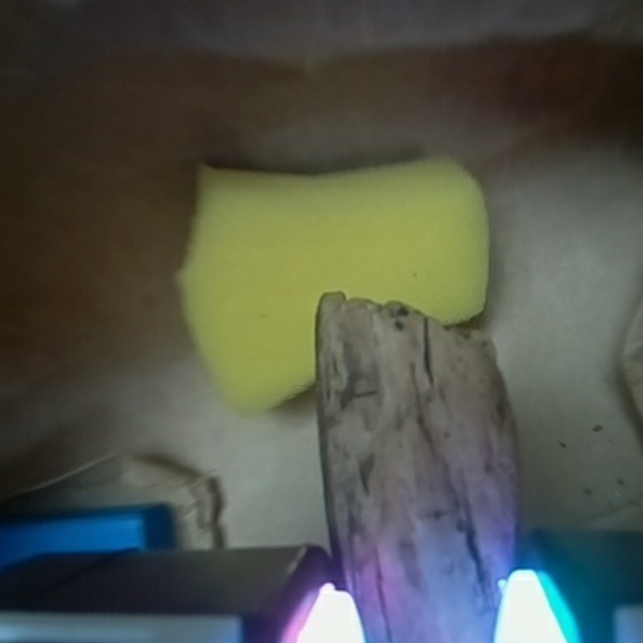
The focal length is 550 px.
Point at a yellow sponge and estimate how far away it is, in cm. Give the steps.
Pixel: (399, 232)
Edge pixels: (182, 292), (486, 279)
Span in pixels = sqrt((486 - 182)**2 + (292 - 279)**2) = 304 px
Physical span ~ 5.4 cm
Distance from the camera = focal length * physical span / span in pixels = 550 * 5.4 / 304 = 9.8 cm
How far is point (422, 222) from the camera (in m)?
0.094
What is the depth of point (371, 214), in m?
0.094
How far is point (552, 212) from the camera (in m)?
0.121
